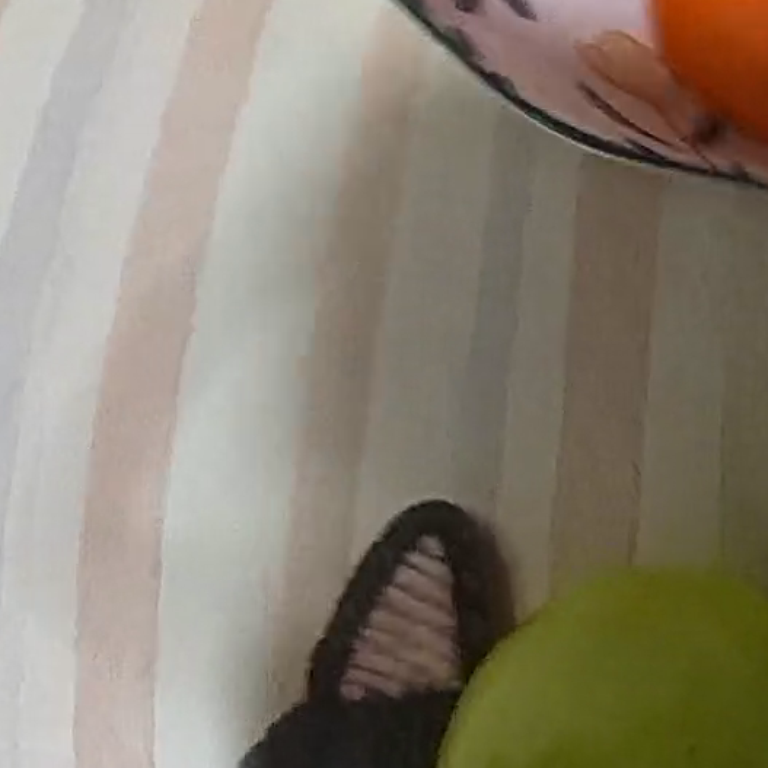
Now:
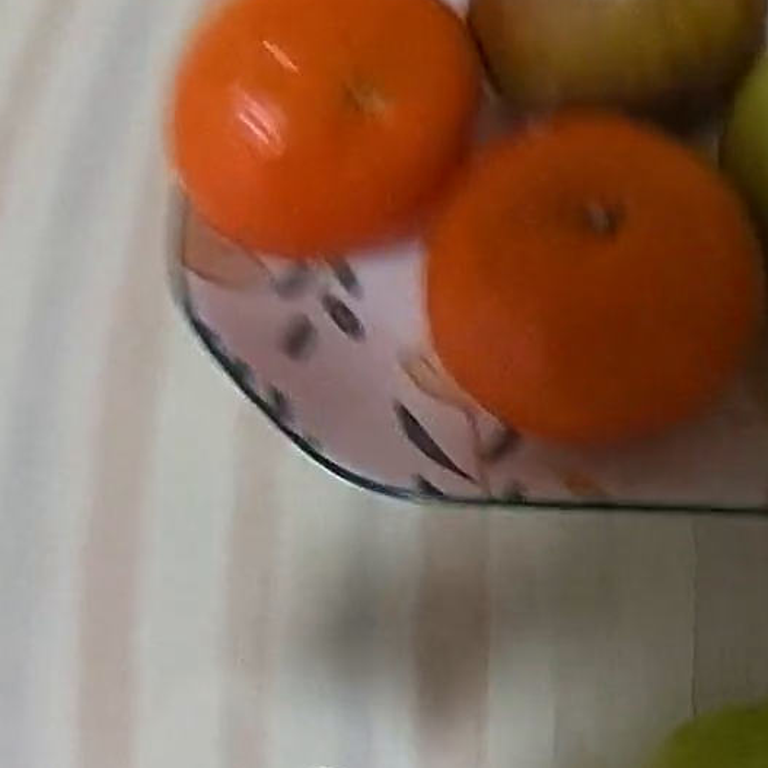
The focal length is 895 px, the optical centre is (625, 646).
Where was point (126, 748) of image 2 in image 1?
[161, 469]
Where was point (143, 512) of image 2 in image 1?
[223, 187]
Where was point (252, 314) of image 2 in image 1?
out of view
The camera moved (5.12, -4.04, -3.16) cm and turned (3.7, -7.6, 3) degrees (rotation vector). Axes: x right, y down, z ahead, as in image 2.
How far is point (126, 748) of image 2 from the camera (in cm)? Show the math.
Same point in image 1: (161, 469)
Lens distortion: too large to triangulate
Depth ≈ 17.8 cm
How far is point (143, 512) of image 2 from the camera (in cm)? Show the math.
Same point in image 1: (223, 187)
Lens distortion: too large to triangulate
Depth ≈ 18.0 cm
